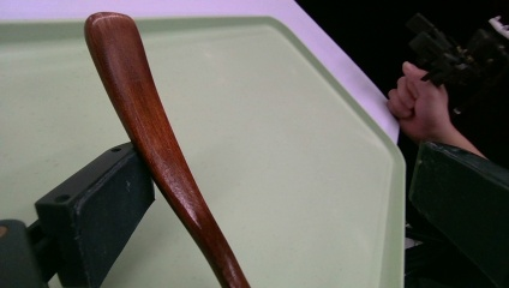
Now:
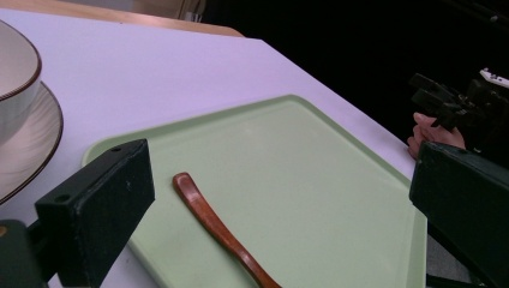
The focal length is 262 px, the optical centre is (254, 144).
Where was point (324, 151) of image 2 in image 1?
[303, 95]
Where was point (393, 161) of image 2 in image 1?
[372, 114]
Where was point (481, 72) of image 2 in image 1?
[491, 21]
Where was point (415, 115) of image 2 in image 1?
[405, 65]
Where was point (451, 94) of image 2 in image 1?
[449, 44]
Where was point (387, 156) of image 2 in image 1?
[367, 108]
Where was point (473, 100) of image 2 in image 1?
[474, 53]
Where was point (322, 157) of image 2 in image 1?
[300, 103]
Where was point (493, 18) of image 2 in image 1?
out of view
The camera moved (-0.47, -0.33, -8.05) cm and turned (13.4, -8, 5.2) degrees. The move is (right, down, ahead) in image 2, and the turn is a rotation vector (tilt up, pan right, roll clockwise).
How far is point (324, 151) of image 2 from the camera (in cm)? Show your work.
Same point in image 1: (303, 95)
Lens distortion: small
With the camera's turn undone = (303, 95) rotated by (-13.4, 8, -5.2) degrees = (339, 150)
Shift in x = 339 - 324 = 15 px
Pixels from centre = 339 - 254 = 85 px
Depth = (focal length * move right - pixels from centre * move ahead) / shift = (262 * (-0.47) - 85 * (-8.05)) / 15 = (-123.14 - (-684.25)) / 15 = 561.11 / 15 = 37.4 cm
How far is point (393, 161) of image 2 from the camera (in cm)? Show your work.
Same point in image 1: (372, 114)
Lens distortion: small
With the camera's turn undone = (372, 114) rotated by (-13.4, 8, -5.2) degrees = (418, 162)
Shift in x = 418 - 393 = 25 px
Pixels from centre = 418 - 254 = 164 px
Depth = (focal length * move right - pixels from centre * move ahead) / shift = (262 * (-0.47) - 164 * (-8.05)) / 25 = (-123.14 - (-1320.2)) / 25 = 1197.06 / 25 = 47.9 cm
